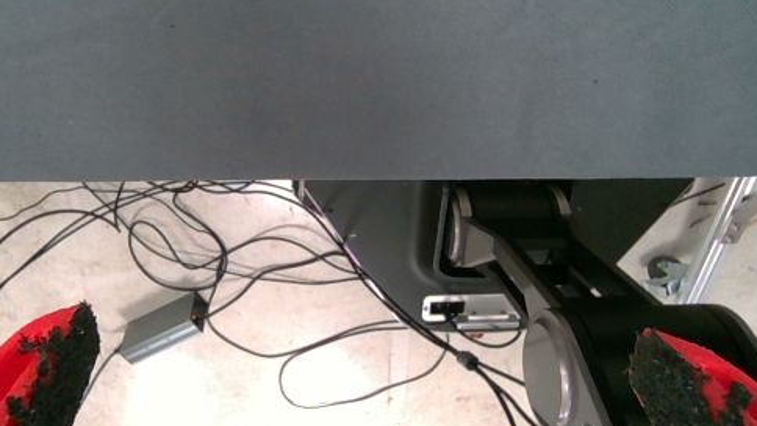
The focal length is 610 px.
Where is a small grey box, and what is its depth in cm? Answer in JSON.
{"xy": [177, 320], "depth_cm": 145.5}
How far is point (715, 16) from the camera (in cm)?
22.0
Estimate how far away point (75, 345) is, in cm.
8.8
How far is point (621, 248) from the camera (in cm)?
100.6
